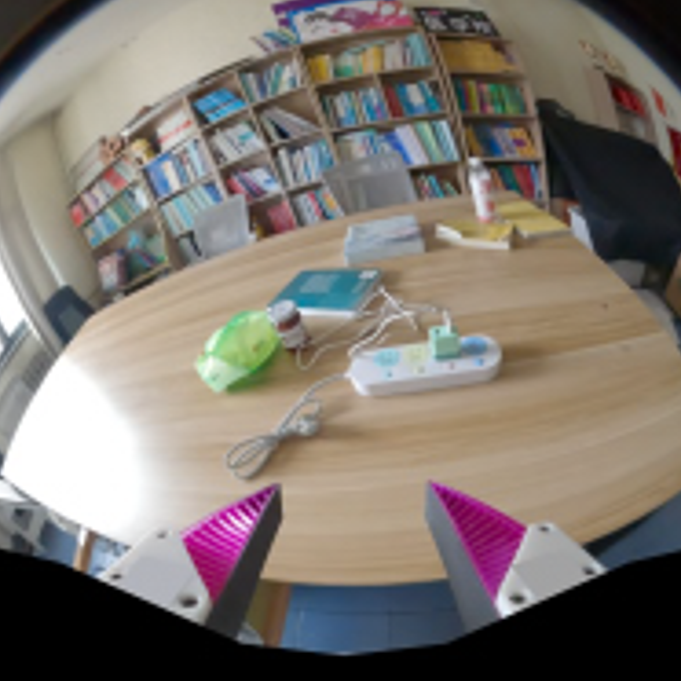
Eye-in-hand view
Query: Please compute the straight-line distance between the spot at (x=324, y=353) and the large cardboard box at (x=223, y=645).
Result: can't see any large cardboard box
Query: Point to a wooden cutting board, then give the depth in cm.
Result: no wooden cutting board in this image
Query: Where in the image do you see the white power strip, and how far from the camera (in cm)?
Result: (x=422, y=364), 45.9 cm
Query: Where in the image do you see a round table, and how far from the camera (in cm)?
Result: (x=594, y=415), 32.7 cm
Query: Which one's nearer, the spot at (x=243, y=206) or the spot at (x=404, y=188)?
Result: the spot at (x=404, y=188)
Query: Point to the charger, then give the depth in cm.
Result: (x=437, y=335), 44.3 cm
